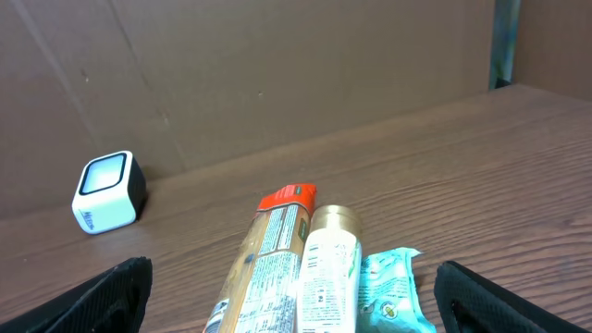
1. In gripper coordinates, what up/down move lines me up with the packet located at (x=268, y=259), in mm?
118 mm down
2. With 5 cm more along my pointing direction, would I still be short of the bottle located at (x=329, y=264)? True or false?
true
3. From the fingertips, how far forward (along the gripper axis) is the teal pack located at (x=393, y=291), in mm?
~103 mm
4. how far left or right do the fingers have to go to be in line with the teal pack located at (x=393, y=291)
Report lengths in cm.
7.9 cm right
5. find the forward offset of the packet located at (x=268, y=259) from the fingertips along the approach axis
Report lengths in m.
~0.138 m
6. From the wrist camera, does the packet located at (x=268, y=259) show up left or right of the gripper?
left
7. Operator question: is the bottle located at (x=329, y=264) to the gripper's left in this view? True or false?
false
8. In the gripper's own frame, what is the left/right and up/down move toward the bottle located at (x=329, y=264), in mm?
28 mm right and 95 mm down
